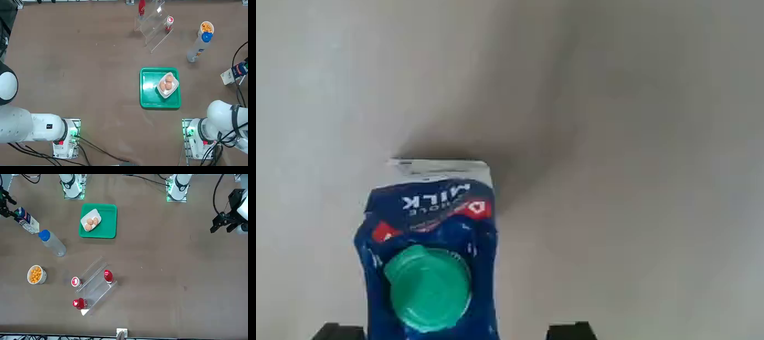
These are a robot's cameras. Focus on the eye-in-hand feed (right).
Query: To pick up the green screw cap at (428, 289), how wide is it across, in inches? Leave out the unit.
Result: 1.3
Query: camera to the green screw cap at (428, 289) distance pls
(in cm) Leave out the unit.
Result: 16.8
